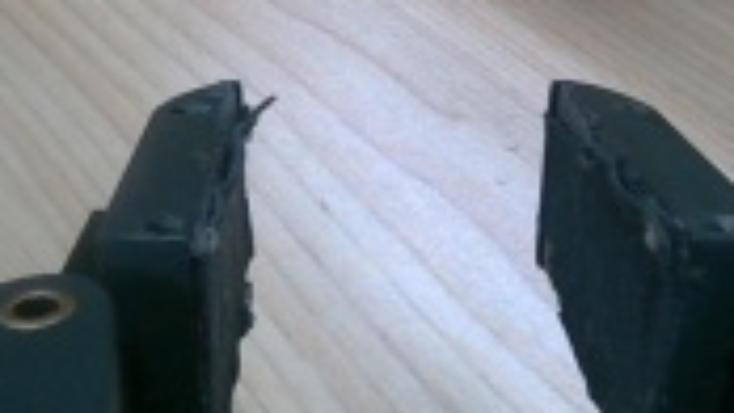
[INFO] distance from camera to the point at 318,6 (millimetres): 217
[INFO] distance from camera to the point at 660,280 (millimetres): 76
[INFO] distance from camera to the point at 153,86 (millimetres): 215
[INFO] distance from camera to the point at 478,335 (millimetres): 179
